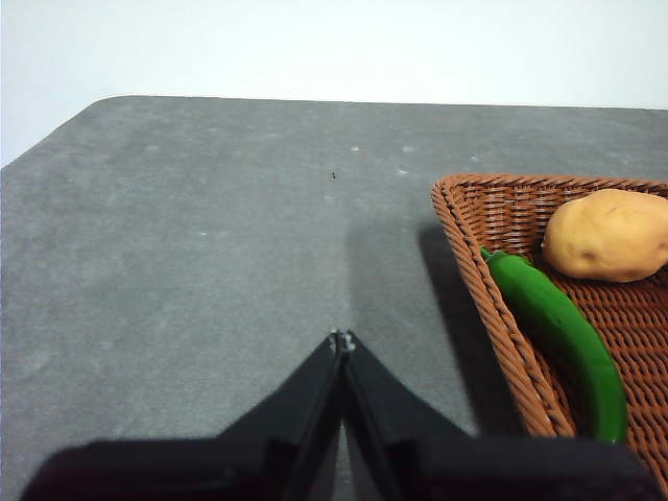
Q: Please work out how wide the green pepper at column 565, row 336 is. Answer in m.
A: 0.030
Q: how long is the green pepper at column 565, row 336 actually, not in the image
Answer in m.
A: 0.124
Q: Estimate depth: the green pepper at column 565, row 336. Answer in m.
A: 0.259
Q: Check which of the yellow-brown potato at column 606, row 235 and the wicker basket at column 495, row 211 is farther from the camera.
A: wicker basket
